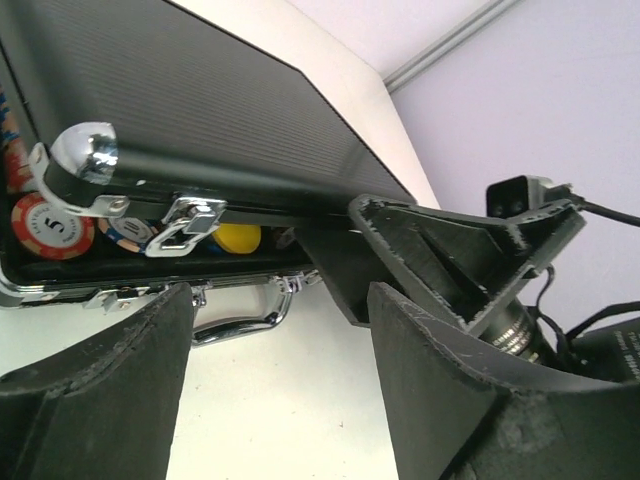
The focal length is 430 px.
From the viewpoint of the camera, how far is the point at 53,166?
138mm

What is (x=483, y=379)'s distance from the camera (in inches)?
2.77

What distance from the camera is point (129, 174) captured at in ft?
0.49

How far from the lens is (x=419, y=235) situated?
0.22 meters

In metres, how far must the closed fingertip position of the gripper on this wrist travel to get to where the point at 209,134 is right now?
0.09

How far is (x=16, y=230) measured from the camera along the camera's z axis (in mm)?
191

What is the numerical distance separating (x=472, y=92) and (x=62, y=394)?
96.4cm

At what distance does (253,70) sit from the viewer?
31.9 cm

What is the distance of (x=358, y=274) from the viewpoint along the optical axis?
30.2 centimetres

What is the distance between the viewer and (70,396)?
6.0 cm

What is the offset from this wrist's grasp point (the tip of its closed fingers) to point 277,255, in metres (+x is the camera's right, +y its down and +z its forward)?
(-0.019, -0.006, 0.177)

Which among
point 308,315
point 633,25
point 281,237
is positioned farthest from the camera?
point 633,25

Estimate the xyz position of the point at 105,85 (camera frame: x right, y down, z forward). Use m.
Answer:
(-0.085, -0.062, 0.164)

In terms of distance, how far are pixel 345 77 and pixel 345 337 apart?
0.52 metres

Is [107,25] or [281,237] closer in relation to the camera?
[107,25]

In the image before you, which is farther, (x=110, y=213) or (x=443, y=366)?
(x=110, y=213)

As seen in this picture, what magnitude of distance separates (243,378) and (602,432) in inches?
10.57

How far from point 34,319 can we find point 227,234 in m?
0.13

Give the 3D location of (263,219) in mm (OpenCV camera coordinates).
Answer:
(-31, -11, 229)

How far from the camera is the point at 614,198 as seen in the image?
74.9 centimetres

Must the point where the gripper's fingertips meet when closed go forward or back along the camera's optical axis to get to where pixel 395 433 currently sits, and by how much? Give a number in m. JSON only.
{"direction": "back", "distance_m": 0.032}

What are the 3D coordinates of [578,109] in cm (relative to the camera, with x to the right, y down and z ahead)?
(45.2, -22.9, 78.9)

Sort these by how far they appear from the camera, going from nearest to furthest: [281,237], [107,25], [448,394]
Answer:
1. [448,394]
2. [107,25]
3. [281,237]

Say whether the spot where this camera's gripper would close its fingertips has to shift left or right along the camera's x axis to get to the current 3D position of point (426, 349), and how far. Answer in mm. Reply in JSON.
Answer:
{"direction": "right", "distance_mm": 36}

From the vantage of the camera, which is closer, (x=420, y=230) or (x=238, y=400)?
(x=420, y=230)

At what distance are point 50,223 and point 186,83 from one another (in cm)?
9.9

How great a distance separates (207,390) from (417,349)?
0.670 ft
